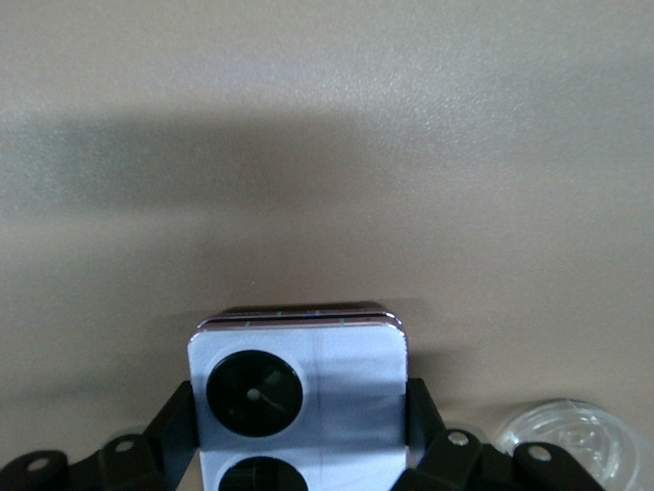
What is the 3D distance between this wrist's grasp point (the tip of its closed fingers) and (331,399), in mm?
37

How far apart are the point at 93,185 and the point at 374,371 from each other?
108 millimetres

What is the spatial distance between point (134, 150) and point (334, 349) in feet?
0.292

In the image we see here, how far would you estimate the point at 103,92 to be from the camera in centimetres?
11.8

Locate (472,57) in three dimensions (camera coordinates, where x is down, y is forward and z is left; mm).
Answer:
(-58, 120, -44)

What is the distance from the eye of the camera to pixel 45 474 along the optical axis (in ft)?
0.313

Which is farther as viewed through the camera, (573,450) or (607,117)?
(573,450)

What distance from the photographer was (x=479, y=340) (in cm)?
14.4

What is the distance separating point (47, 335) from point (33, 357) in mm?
11

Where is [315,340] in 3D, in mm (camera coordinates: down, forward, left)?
(30, 126, 5)

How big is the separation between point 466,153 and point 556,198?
35 mm

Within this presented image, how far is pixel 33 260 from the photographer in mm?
131

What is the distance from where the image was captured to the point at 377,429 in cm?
13.2

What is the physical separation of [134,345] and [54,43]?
9.8 cm

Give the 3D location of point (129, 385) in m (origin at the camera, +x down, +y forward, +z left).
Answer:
(0.051, 0.144, 0.073)

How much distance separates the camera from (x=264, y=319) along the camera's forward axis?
0.433 feet

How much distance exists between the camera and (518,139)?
12.6 cm

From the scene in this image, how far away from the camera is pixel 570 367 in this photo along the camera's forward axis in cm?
14.8

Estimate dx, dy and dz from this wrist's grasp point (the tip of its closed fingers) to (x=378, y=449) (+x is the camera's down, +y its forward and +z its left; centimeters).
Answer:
(0.9, -3.0, -2.7)

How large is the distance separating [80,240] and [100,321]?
0.029 meters

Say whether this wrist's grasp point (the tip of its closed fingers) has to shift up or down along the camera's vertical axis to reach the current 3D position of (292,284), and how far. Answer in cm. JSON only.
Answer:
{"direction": "up", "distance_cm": 4.7}

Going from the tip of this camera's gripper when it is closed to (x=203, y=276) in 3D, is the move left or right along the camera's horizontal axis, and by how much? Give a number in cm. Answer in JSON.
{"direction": "left", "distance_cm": 3.2}

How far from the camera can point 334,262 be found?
135 mm

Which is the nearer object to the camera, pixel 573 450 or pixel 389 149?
pixel 389 149
